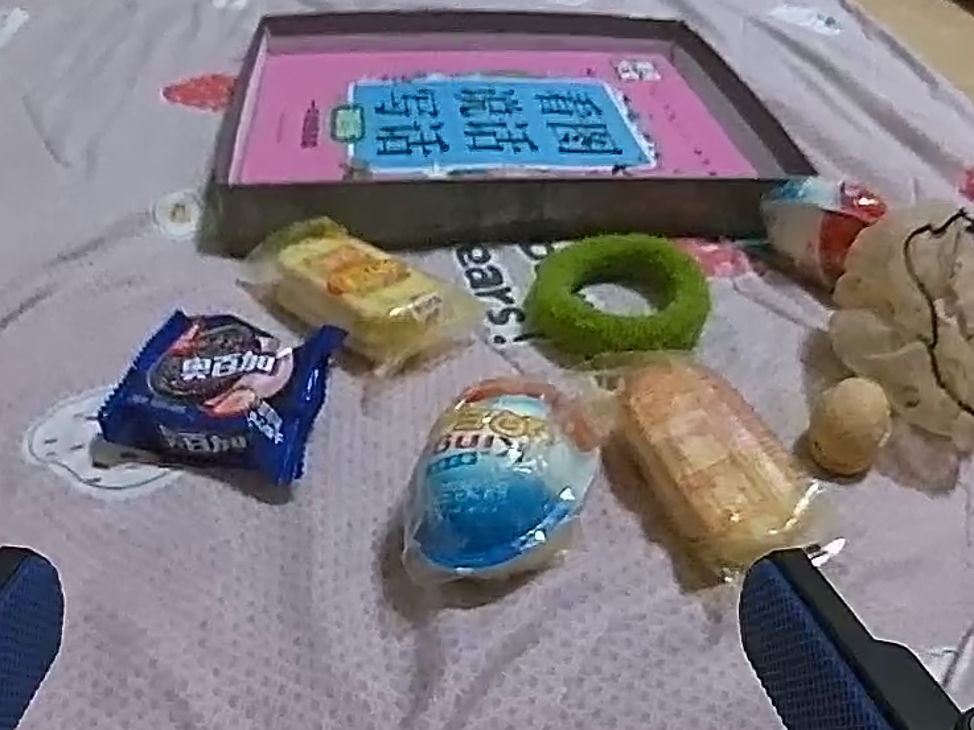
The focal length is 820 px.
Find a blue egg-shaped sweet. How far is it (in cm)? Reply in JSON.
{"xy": [502, 495], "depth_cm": 21.3}
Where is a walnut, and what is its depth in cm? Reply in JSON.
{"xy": [849, 427], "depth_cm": 25.1}
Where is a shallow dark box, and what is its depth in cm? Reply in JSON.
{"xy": [502, 215], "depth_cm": 38.4}
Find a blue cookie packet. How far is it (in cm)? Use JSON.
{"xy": [218, 409], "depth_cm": 26.2}
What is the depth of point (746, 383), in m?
0.296
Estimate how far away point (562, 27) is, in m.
0.555
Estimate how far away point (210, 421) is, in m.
0.260
